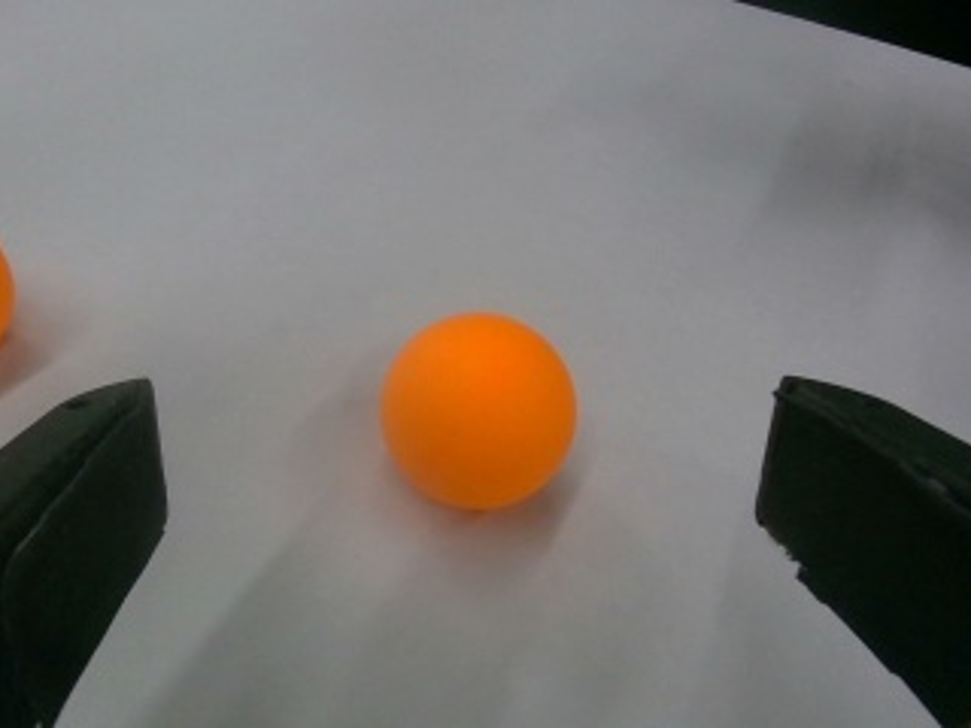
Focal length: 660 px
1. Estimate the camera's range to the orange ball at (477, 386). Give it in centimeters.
From where the picture was taken, the orange ball at (477, 386) is about 12.0 centimeters away.
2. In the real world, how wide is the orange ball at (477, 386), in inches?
The orange ball at (477, 386) measures 1.5 inches across.
